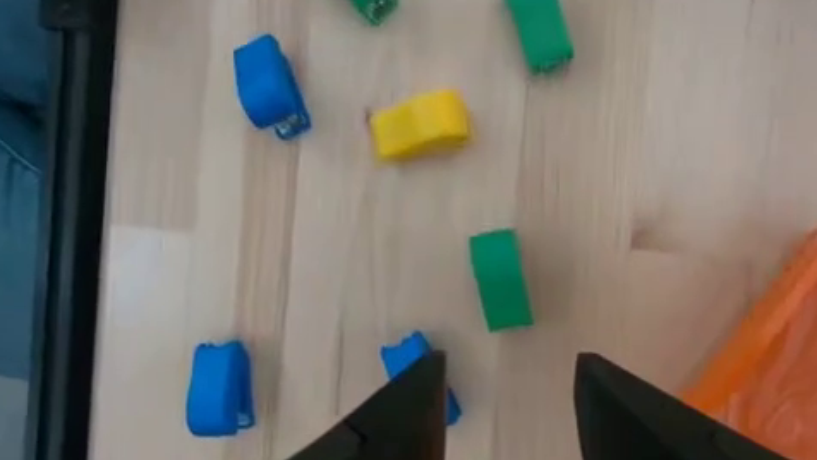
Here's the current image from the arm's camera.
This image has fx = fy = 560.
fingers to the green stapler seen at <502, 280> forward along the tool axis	9.6 centimetres
